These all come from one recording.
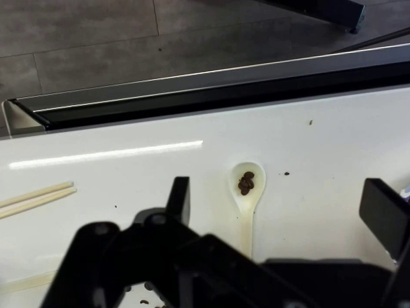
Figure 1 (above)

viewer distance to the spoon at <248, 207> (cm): 32.3
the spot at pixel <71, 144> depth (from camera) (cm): 32.9
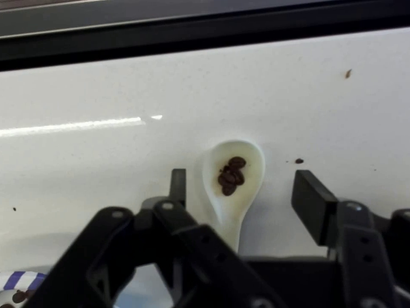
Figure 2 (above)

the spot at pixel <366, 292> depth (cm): 7.5
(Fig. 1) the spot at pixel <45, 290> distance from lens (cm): 36.5
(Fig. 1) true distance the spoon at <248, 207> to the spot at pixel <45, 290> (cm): 24.9
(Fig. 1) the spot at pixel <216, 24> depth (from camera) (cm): 111.9
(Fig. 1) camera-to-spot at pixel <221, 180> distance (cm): 32.6
